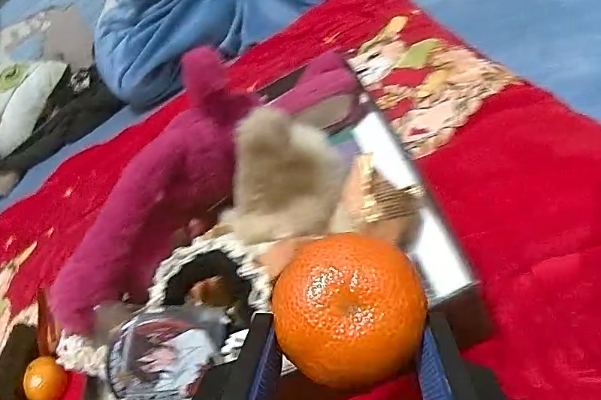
**the orange at (350,311), width
[mm] Tell me briefly.**
My estimate is 37 millimetres.

**Guess how far the orange at (350,311) is from the lens. [mm] Tell me briefly.**
About 104 millimetres.

